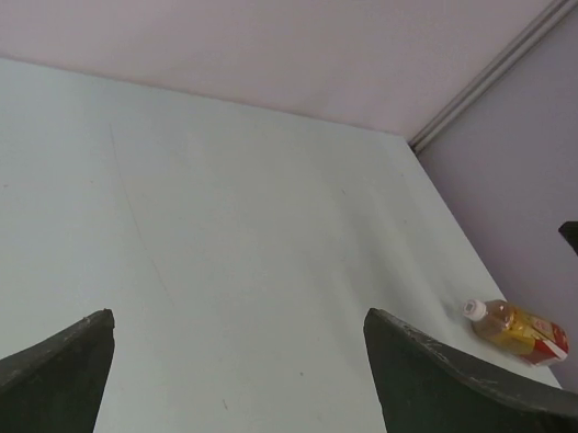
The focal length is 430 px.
Can the hand, opened 2 in, get around the bottle at (x=533, y=339)? Format: JSON
=> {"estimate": false}
Guess the length of the bottle at (x=533, y=339). Use inches. Format: JSON
=> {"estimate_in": 7.1}
What's the camera depth reading for the bottle at (x=533, y=339), in inches? Format: JSON
=> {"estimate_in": 25.6}
